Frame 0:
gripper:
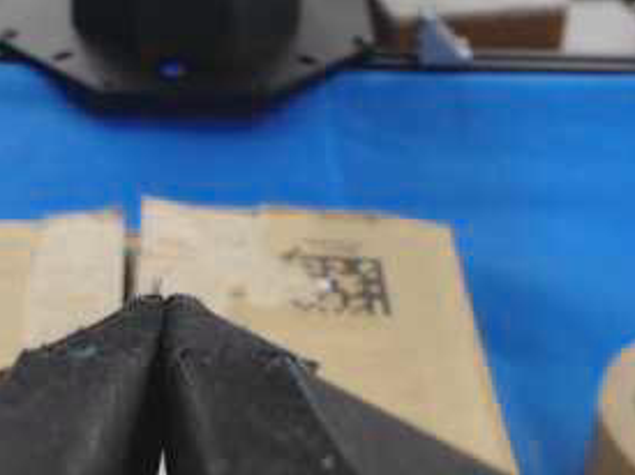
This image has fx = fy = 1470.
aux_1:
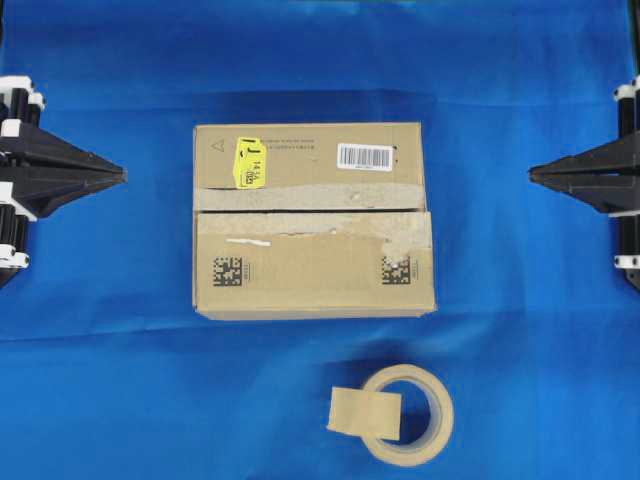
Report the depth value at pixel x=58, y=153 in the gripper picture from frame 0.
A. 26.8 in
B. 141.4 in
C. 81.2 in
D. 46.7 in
A.

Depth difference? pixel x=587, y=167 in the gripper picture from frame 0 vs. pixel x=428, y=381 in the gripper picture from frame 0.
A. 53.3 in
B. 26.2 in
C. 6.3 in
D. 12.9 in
D.

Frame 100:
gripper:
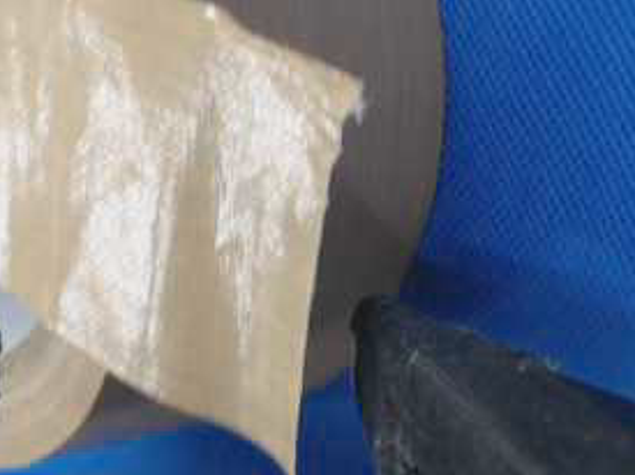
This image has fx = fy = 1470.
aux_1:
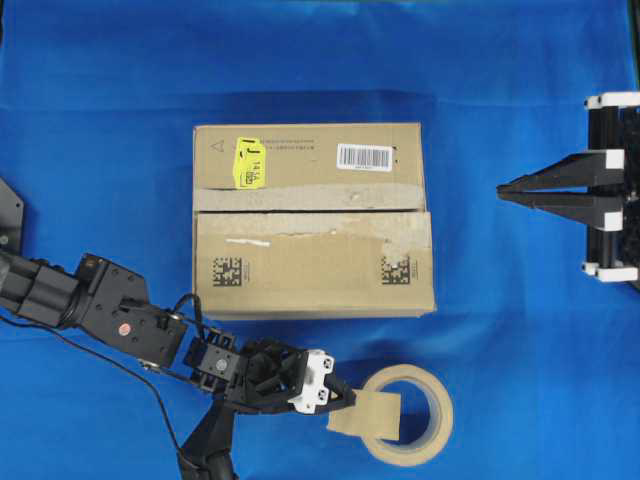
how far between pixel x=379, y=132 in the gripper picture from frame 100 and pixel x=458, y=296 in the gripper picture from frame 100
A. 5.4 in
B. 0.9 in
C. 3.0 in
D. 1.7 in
B.

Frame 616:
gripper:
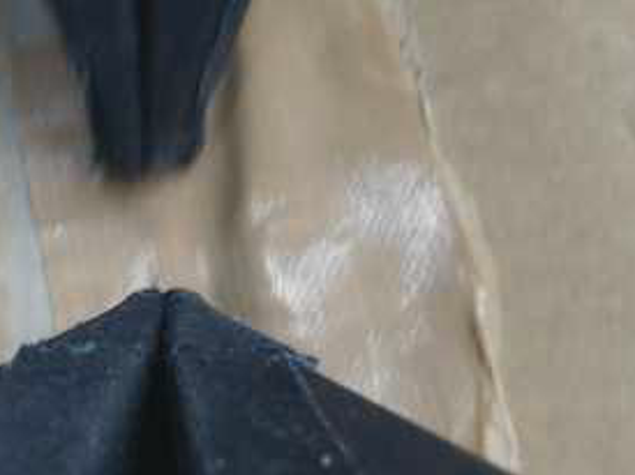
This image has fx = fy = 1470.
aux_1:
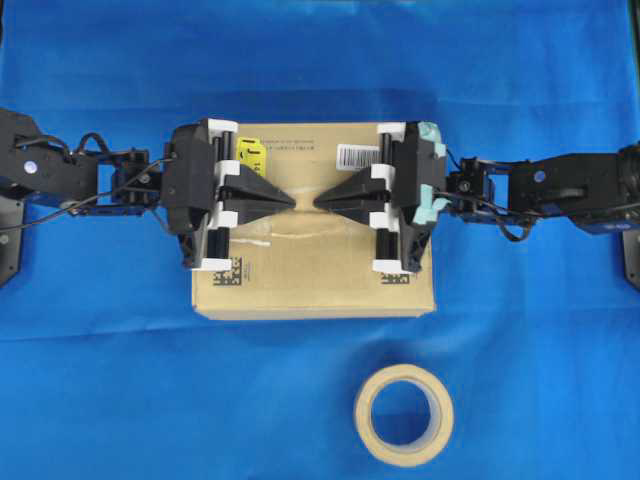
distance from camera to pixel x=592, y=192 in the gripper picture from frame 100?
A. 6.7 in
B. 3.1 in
A.

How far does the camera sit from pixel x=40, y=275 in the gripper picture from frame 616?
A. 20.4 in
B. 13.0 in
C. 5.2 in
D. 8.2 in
C.

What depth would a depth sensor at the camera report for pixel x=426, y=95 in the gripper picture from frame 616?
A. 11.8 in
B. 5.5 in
B.

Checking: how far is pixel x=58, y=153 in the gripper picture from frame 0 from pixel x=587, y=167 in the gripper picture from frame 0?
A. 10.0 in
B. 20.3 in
A.

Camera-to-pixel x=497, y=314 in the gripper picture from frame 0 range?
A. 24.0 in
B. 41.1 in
A.

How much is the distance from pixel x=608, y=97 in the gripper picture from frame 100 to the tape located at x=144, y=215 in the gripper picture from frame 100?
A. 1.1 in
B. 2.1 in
B.

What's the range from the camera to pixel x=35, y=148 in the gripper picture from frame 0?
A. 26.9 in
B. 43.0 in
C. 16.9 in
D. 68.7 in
A.

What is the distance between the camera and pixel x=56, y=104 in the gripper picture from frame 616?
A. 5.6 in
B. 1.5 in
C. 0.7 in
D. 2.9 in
A.

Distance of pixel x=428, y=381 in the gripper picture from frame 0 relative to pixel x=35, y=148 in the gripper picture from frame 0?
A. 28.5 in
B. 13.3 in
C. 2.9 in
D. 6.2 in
B.

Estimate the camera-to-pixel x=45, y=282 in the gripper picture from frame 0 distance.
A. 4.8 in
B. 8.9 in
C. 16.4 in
C.

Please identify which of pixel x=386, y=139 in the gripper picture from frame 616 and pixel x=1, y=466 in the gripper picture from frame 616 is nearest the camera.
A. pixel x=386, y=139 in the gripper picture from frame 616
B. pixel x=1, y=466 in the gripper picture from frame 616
B.

